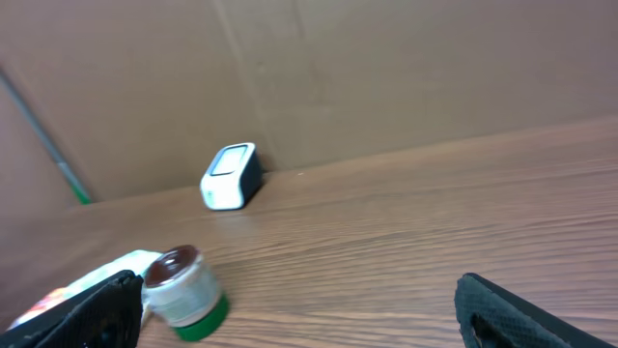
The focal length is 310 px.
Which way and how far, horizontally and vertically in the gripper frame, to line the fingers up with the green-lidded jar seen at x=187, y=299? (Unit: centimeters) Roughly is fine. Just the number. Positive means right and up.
[-12, -18]
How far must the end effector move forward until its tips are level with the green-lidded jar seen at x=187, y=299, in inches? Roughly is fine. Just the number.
6
